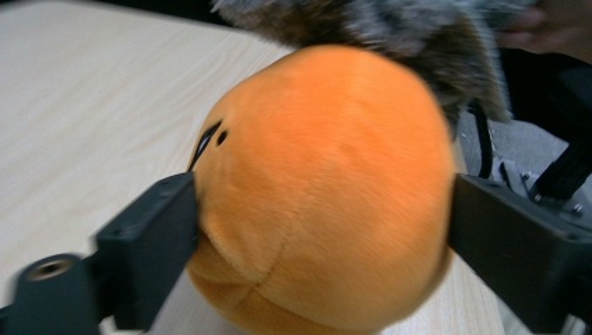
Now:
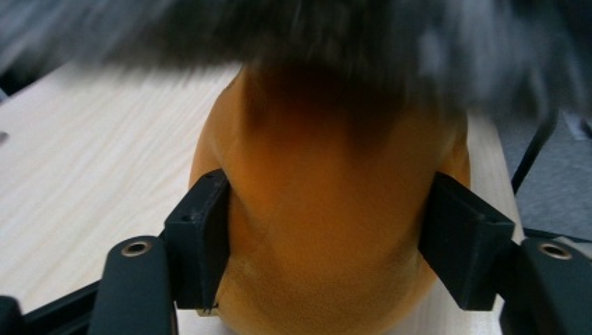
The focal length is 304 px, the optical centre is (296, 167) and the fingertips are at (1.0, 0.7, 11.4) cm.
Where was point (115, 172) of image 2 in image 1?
[79, 126]
